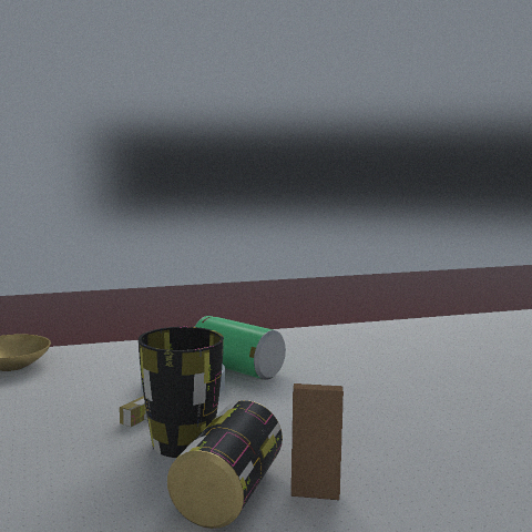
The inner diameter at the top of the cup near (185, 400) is 8.0 cm.
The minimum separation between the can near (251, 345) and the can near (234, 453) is 20.6 cm.
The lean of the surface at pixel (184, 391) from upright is 5°.
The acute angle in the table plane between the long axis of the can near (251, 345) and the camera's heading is 53°.
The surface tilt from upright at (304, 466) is 0°.
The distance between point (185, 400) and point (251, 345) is 23.2 cm.
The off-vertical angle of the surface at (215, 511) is 0°.
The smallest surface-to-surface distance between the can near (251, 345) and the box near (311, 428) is 26.0 cm.
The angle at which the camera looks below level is 10°.
